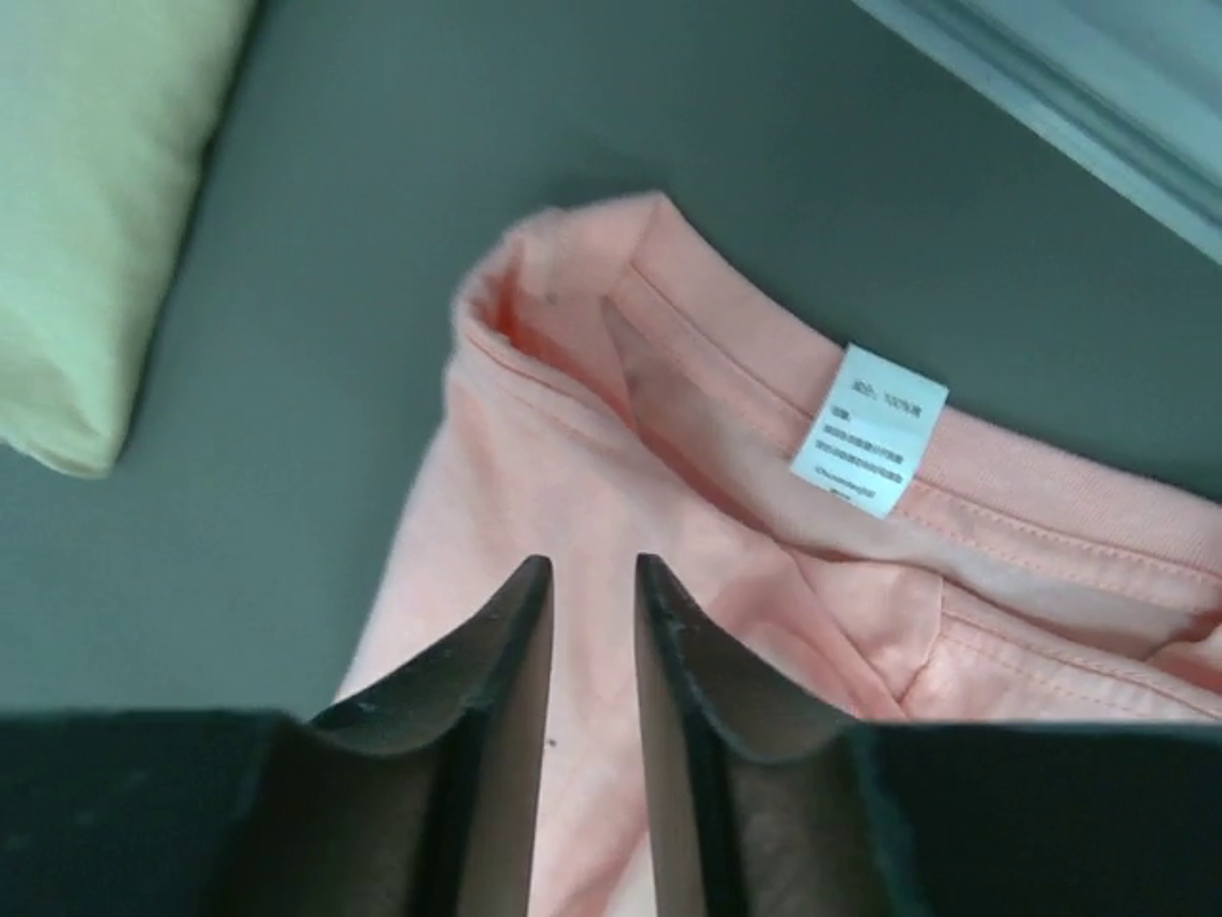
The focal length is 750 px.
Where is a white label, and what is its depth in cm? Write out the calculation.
Position in the image: (871, 430)
Edge pixels: (839, 495), (902, 369)
Size in the image = √((902 - 839)² + (495 - 369)²) = 141 px
Real size ≈ 3.2 cm
Depth = focal length · real size / size in the image = 750 · 3.2 / 141 = 17.0 cm
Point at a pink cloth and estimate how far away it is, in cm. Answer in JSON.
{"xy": [634, 396], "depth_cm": 19.1}
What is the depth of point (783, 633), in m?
0.196
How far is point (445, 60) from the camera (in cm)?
18.4
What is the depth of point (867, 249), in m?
0.164
